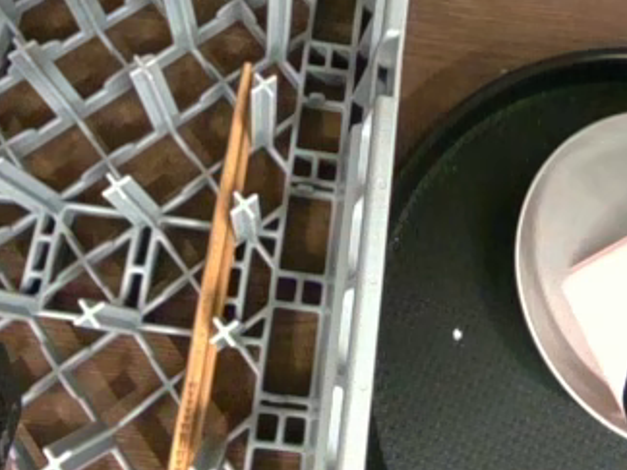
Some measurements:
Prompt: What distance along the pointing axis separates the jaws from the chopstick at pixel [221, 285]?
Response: 18.3cm

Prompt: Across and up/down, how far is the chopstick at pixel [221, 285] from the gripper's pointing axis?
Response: 5.2cm to the left / 12.7cm down

